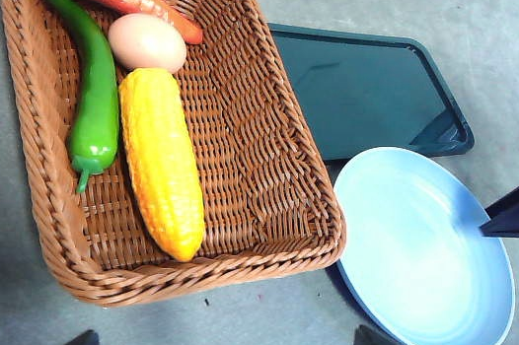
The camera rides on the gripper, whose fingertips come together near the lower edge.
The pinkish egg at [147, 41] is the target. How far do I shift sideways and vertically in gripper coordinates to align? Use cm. left by 6, up by 9
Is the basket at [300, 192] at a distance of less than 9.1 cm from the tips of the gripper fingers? no
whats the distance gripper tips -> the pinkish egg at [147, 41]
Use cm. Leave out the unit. 28
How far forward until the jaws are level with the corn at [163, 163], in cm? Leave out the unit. 18
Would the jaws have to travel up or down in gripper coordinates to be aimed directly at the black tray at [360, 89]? up
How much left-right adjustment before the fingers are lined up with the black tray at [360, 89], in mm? right by 143
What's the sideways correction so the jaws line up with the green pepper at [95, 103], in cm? left by 9
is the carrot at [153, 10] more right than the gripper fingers no
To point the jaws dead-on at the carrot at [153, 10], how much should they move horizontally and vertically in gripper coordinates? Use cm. left by 6, up by 11
